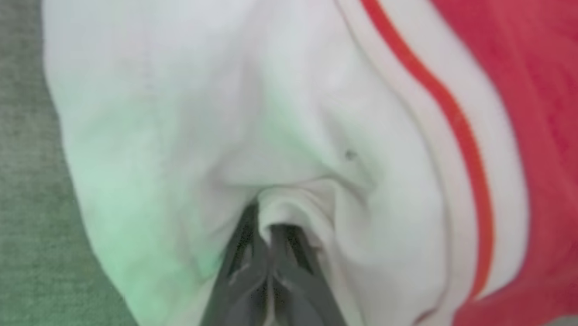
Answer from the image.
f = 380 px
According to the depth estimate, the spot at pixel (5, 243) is 3.5 inches from the camera.
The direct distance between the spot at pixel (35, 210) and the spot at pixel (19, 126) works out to 0.8 inches.
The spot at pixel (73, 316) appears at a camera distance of 3.7 inches.
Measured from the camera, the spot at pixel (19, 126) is 3.3 inches away.
